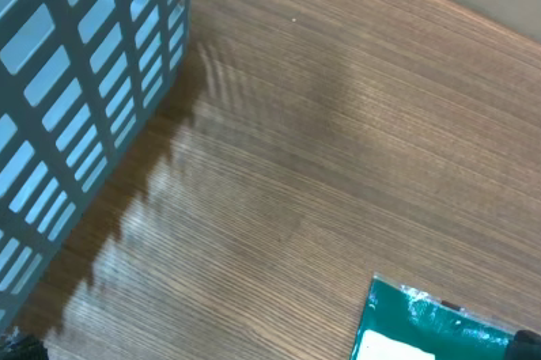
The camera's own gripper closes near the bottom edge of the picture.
**If the end effector should aim straight at the grey basket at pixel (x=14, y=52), what in-plane move is needed?**
Jog 9.5 cm left and 5.1 cm up.

**How much further along its pointing direction must the tool tip go to reach the level of the grey basket?**
9.3 cm in the pointing direction.

